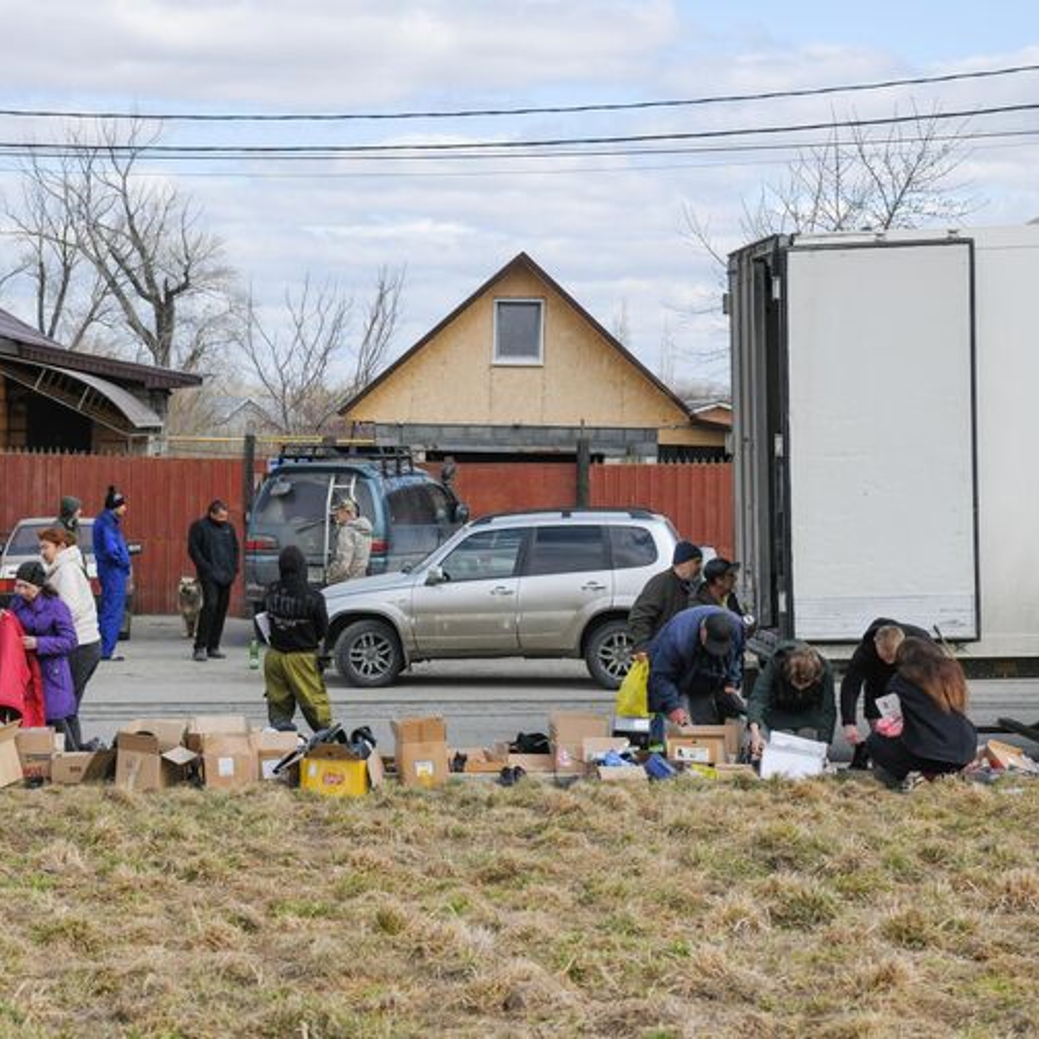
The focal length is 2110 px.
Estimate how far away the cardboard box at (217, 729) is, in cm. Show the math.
Endpoints: (186, 734), (250, 731)
Actual size ≈ 37.6 cm
Size in pixels = √((250 − 186)² + (734 − 731)²) = 64 px
Distance = focal length × actual size / size in pixels = 2110 × 37.6 / 64 = 1239.6 cm
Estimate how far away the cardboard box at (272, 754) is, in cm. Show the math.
Endpoints: (269, 727), (269, 780)
Actual size ≈ 30.3 cm
Size in pixels = 780 − 727 = 53 px
Distance = focal length × actual size / size in pixels = 2110 × 30.3 / 53 = 1206.3 cm
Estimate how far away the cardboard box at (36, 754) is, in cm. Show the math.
Endpoints: (39, 727), (39, 782)
Actual size ≈ 31.8 cm
Size in pixels = 782 − 727 = 55 px
Distance = focal length × actual size / size in pixels = 2110 × 31.8 / 55 = 1220.0 cm
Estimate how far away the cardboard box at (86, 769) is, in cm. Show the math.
Endpoints: (49, 769), (115, 764)
Actual size ≈ 37.8 cm
Size in pixels = √((115 − 49)² + (769 − 764)²) = 66 px
Distance = focal length × actual size / size in pixels = 2110 × 37.8 / 66 = 1208.5 cm
